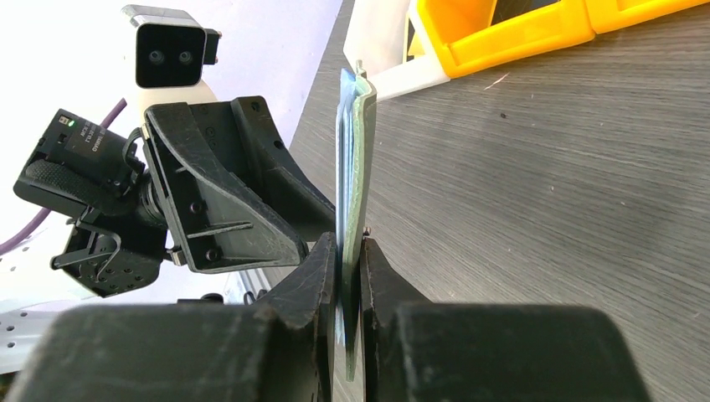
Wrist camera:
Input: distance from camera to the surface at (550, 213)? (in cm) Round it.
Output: 25 centimeters
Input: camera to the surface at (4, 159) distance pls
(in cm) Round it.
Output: 57 centimeters
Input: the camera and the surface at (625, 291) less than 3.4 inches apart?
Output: no
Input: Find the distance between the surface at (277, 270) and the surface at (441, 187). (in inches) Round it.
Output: 14 inches
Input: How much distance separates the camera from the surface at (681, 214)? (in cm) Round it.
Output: 19 centimeters
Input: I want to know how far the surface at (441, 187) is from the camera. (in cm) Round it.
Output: 34 centimeters
